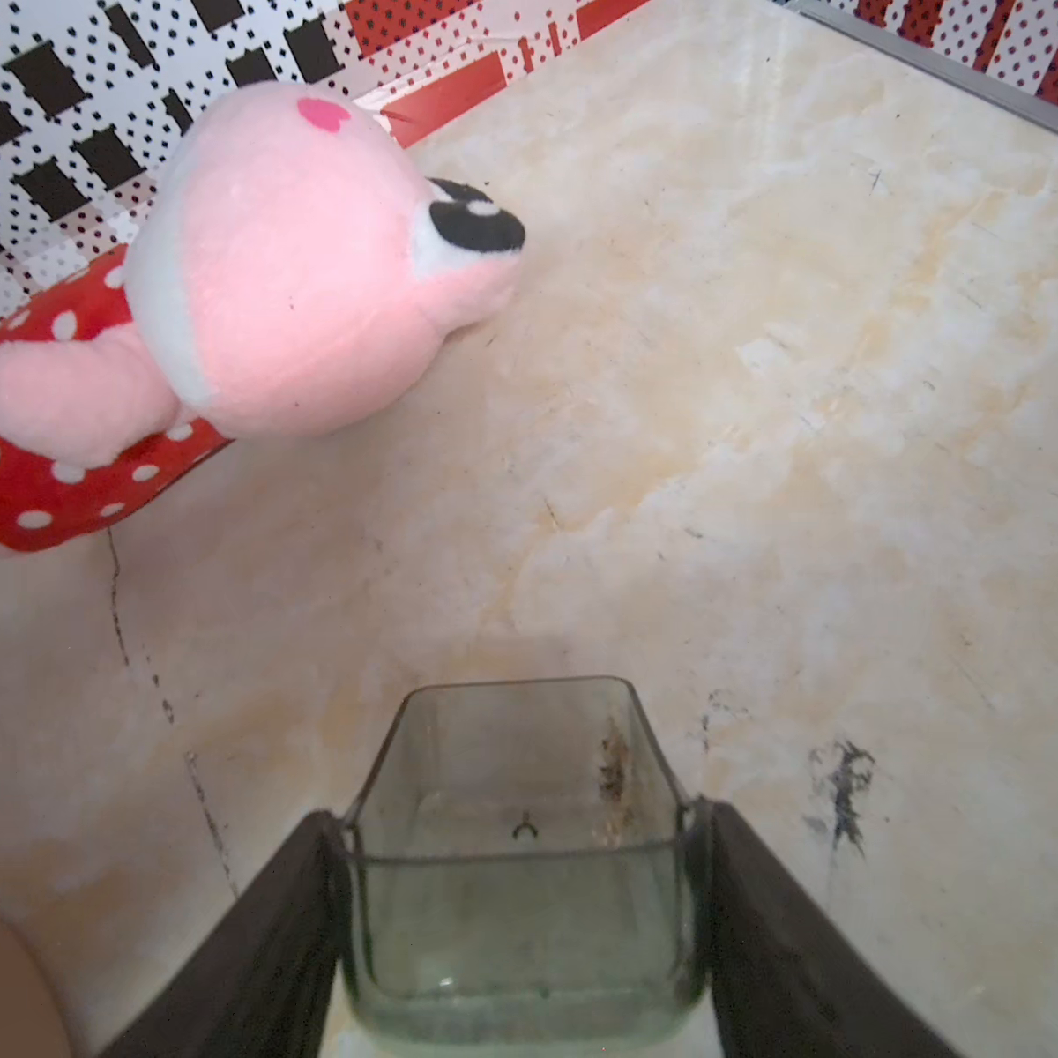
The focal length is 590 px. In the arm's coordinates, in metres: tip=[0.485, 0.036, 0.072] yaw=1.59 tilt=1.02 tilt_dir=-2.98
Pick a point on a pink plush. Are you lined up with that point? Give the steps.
Pink plush: at (298, 277)
Where the gripper would land if it went straight down: (572, 875)
Gap right in the image ≈ -0.054 m
Gap up in the image ≈ 0.123 m
Image right, in the arm's axes = (cos(yaw), sin(yaw)) = (cos(1.59), sin(1.59)) = (-0.019, 1.000)
Image up, in the arm's axes = (-sin(yaw), cos(yaw)) = (-1.000, -0.019)
Move = gap right × image right + gap up × image up = -0.054 × (-0.019, 1.000) + 0.123 × (-1.000, -0.019) = (-0.122, -0.056) m
Goal = tip + move = (0.485, 0.036) + (-0.122, -0.056) = (0.363, -0.020) m
Distance to move = √((-0.122)² + (-0.056)²) = 0.134 m
Lined up (within 0.02 m)? 0.134 ≥ 0.02, so no
